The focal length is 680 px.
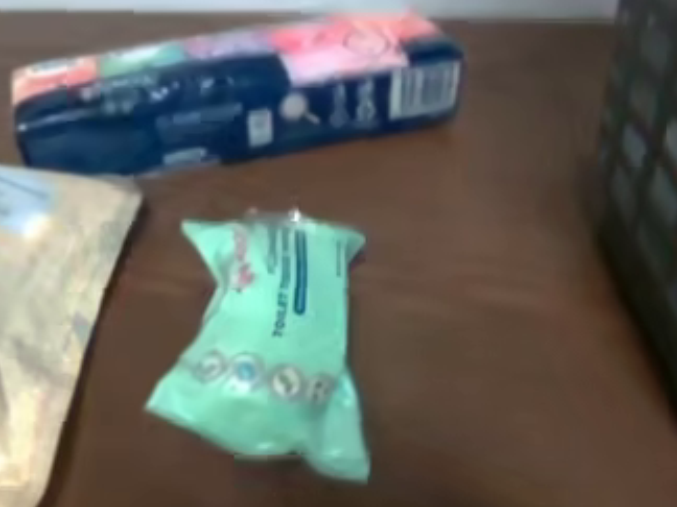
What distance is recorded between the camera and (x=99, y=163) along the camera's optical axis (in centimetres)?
38.0

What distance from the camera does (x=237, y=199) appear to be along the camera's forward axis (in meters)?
0.390

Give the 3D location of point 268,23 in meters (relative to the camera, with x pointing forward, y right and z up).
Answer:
(0.581, -0.061, 0.197)

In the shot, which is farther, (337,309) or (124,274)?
(124,274)

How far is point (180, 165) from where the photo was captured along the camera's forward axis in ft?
1.320

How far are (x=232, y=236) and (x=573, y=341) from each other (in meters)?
0.159

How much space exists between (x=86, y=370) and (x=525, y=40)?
1.410 ft

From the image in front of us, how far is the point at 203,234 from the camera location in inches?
11.82

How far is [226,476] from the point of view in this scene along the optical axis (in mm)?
255

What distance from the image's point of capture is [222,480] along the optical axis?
253mm

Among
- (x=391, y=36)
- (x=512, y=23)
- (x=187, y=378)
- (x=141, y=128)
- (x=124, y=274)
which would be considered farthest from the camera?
(x=512, y=23)

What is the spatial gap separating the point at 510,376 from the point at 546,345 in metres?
0.026

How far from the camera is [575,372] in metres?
0.300

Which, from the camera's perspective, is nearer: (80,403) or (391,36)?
(80,403)

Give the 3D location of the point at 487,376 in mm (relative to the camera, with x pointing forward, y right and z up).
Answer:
(297, 63, -53)

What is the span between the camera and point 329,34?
16.54 inches

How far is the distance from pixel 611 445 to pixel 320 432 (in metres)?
0.131

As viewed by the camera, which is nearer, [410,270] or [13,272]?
[13,272]

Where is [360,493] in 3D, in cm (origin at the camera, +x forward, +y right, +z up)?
(25.2, 0.7, -8.9)

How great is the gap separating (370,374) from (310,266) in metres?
0.055

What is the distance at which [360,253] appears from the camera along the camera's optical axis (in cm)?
35.5

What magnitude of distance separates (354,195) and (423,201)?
3.9 centimetres

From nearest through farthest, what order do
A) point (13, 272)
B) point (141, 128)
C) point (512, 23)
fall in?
1. point (13, 272)
2. point (141, 128)
3. point (512, 23)
